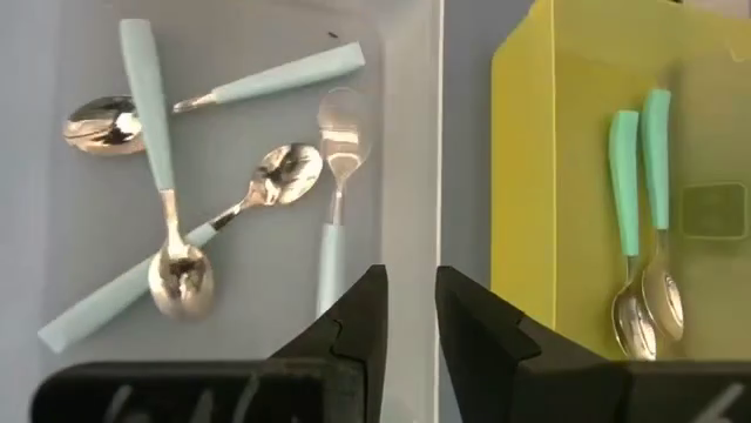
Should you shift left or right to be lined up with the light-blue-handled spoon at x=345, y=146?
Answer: Left
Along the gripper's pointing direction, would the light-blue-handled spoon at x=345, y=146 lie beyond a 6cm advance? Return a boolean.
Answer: True
